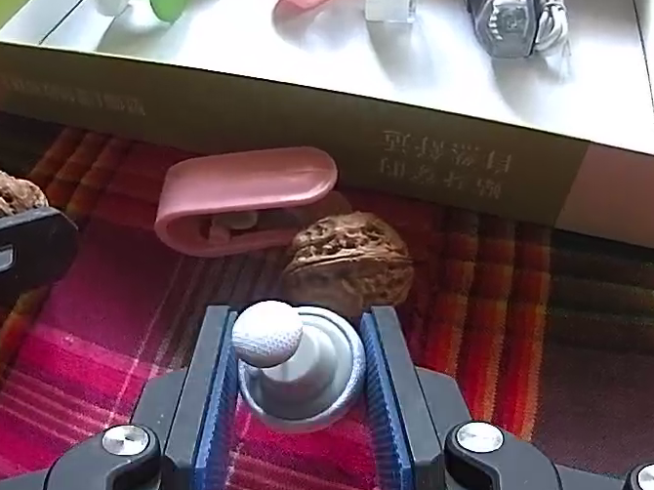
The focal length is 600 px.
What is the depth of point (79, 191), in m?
0.18
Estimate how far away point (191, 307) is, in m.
0.15
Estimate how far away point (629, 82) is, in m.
0.19
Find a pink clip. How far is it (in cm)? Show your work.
Location: (229, 203)
Endpoints: (157, 214), (332, 190)
Apparent size = √((332 − 157)² + (214 − 190)²) = 177 px
Real size ≈ 4.4 cm
Distance = focal length × real size ÷ apparent size = 600 × 4.4 ÷ 177 = 14.9 cm
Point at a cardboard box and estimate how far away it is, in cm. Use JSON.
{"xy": [609, 146], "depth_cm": 12.7}
